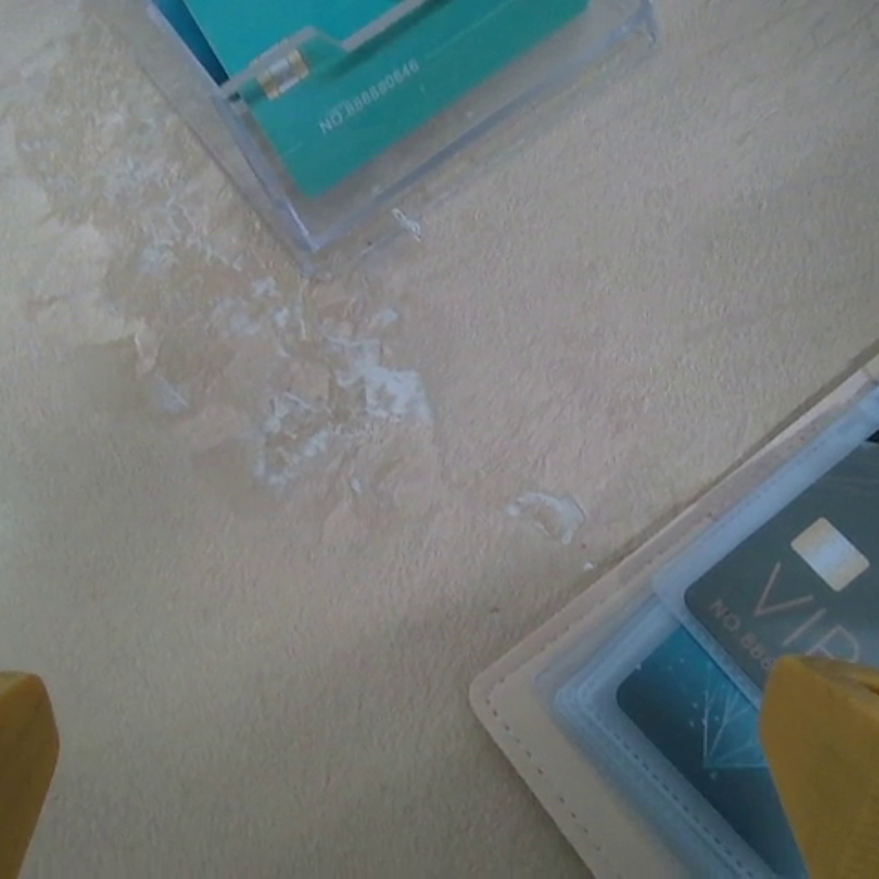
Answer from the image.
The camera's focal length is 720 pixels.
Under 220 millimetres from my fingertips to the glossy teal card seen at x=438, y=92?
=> Yep
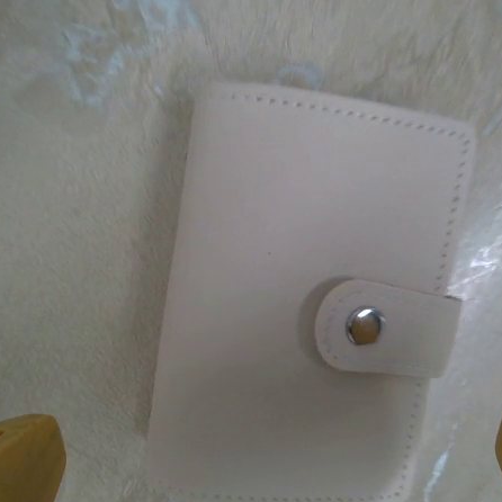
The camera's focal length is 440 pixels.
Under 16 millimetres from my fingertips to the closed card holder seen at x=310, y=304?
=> Nope
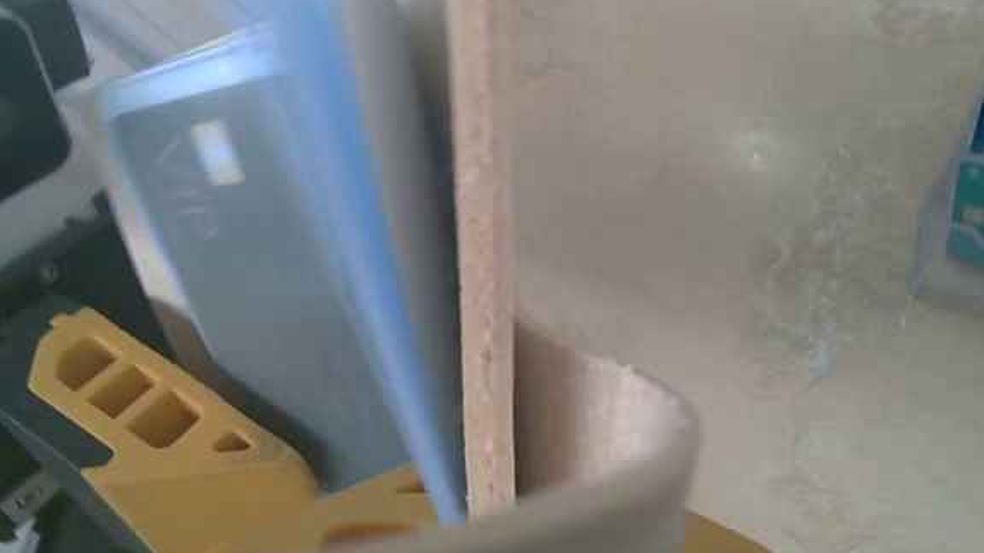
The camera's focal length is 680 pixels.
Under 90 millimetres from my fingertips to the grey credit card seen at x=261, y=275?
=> Yep
